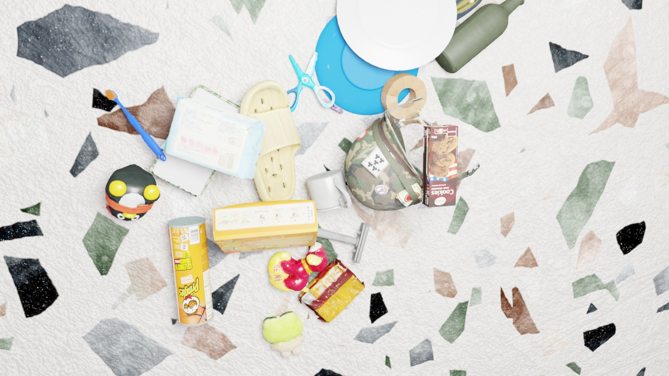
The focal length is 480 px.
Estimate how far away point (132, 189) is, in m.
0.89
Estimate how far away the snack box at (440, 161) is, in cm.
84.7
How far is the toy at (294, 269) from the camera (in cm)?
104.2
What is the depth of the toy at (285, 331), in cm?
107.7
